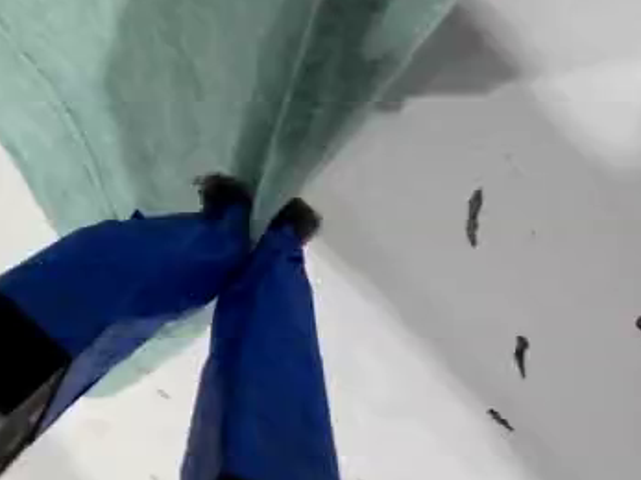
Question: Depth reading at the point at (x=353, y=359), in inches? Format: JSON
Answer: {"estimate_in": 7.6}

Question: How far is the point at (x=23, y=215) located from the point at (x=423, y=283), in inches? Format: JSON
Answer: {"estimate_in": 4.1}

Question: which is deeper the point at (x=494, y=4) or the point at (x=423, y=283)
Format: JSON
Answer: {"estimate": "point at (x=423, y=283)"}

